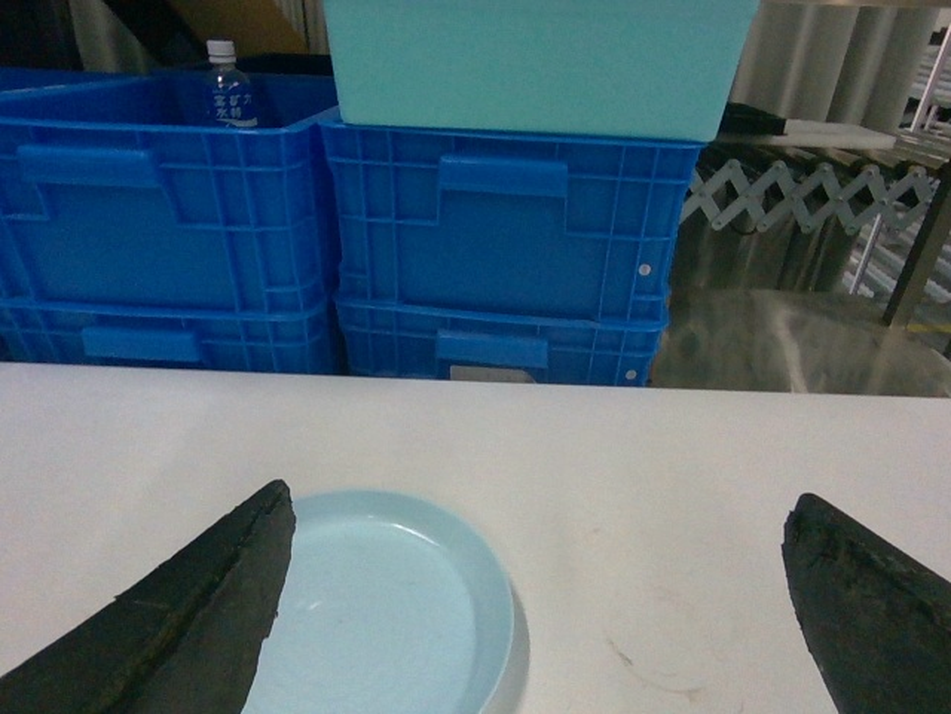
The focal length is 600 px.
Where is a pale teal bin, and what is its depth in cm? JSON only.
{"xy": [535, 61], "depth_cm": 43.6}
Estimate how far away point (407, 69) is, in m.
0.444
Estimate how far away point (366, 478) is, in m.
0.422
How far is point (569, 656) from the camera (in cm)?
30.7
